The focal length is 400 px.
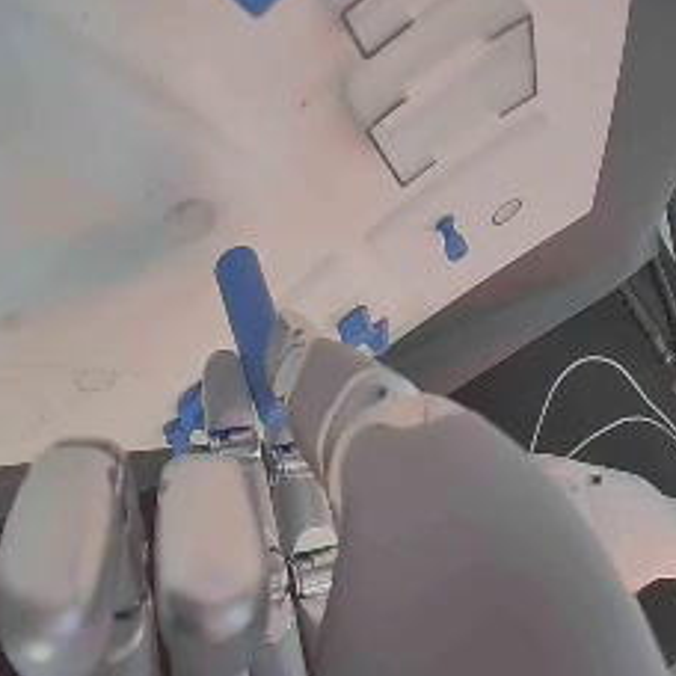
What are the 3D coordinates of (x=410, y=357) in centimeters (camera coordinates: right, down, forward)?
(8.0, 1.6, 44.2)

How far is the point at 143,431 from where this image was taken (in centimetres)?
28.7

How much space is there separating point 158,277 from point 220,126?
0.067 meters

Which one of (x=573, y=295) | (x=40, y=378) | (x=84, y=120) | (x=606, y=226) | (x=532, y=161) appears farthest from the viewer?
(x=573, y=295)

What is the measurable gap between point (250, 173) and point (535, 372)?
678 millimetres

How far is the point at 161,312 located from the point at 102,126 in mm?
96

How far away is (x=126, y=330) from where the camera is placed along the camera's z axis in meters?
0.192

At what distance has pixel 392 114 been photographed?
13.9cm

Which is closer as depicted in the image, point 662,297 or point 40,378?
point 40,378

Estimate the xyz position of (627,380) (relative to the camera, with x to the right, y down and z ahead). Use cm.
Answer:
(54.7, 3.4, 63.7)

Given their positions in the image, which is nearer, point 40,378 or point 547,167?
point 40,378

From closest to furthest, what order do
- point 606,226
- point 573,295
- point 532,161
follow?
1. point 532,161
2. point 606,226
3. point 573,295

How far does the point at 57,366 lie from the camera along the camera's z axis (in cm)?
17.9

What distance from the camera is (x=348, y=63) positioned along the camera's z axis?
0.461 ft

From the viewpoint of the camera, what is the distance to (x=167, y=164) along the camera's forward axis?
139mm

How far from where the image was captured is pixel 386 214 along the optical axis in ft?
0.718

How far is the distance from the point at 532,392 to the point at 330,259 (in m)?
0.603

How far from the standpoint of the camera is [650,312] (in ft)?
2.073

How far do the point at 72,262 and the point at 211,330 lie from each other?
0.320 ft

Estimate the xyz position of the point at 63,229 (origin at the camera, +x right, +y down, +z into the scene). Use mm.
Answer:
(-99, -37, 131)

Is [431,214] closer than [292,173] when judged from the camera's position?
No

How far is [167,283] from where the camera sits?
18.5 centimetres

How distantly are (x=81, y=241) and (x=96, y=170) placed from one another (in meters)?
0.027
